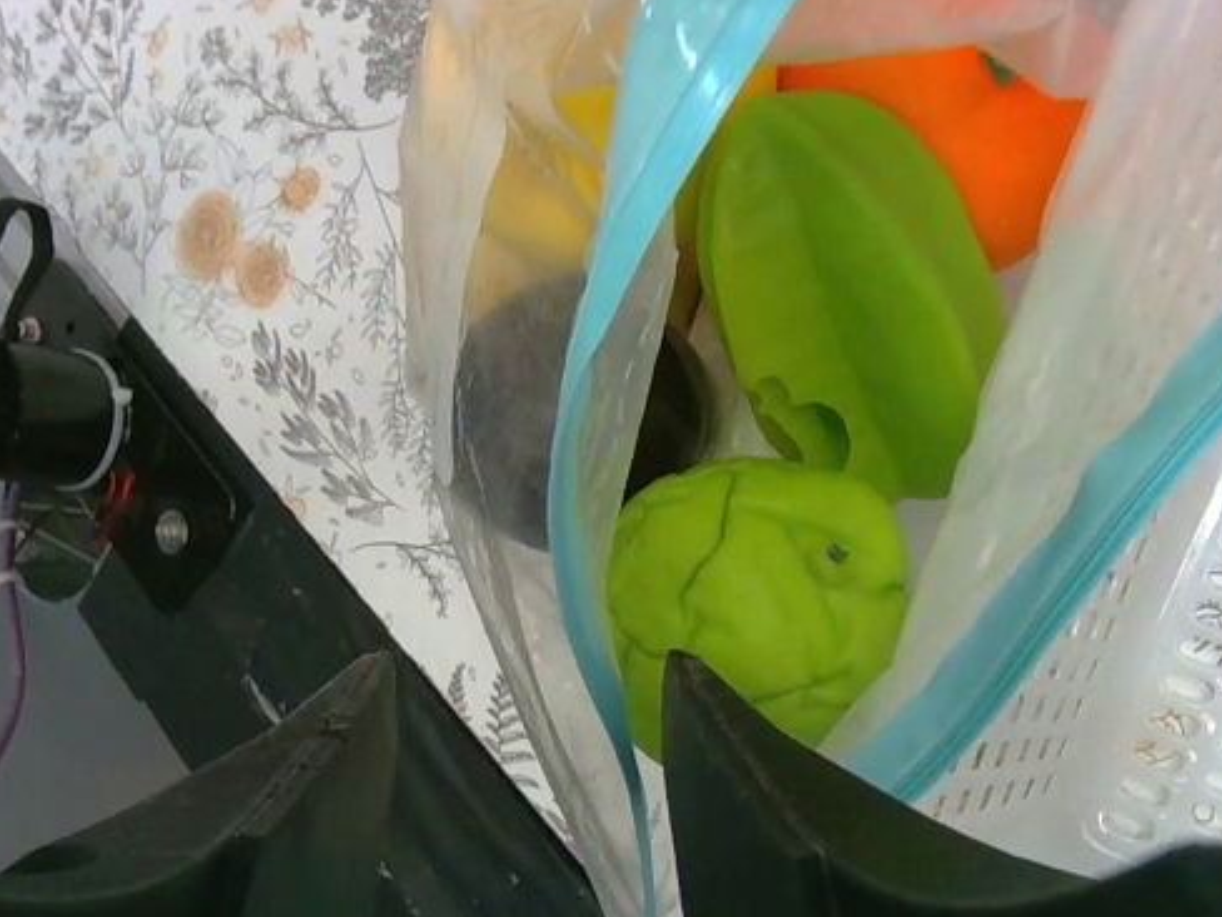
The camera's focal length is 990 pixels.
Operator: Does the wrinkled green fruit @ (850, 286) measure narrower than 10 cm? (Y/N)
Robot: Y
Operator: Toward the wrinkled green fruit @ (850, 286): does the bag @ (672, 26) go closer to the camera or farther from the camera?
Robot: farther
